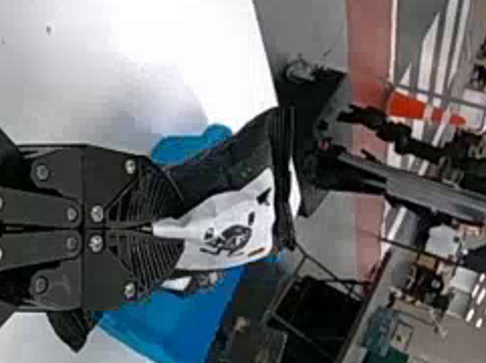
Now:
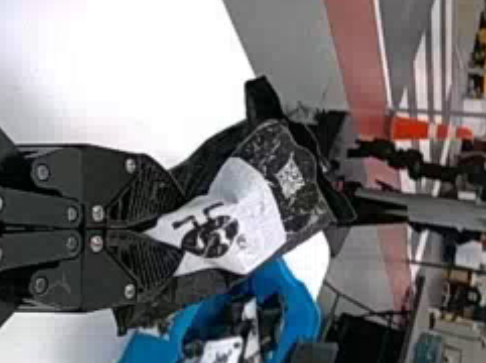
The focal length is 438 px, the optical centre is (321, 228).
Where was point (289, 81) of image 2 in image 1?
[294, 31]
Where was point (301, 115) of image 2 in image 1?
[299, 68]
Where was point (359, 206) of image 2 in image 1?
[340, 173]
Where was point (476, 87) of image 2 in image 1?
[480, 80]
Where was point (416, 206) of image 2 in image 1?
[396, 181]
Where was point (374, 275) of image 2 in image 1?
[343, 242]
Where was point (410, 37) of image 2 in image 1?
[424, 13]
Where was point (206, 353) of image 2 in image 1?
hidden
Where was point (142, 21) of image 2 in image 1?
out of view
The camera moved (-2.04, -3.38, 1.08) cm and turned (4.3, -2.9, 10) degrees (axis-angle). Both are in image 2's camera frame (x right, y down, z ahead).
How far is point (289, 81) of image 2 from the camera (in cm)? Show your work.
Match in image 1: (294, 31)
Lens distortion: small
Corrected for the turn = (294, 31) rotated by (-4.3, 2.9, -10) degrees = (287, 75)
Parallax in y = 75 - 81 = -6 px, too small to triangulate
Depth ≈ 223.9 cm
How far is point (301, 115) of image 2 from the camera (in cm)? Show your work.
Match in image 1: (299, 68)
Lens distortion: small
Corrected for the turn = (299, 68) rotated by (-4.3, 2.9, -10) degrees = (297, 109)
Parallax in y = 109 - 115 = -6 px, too small to triangulate
Depth ≈ 214.0 cm
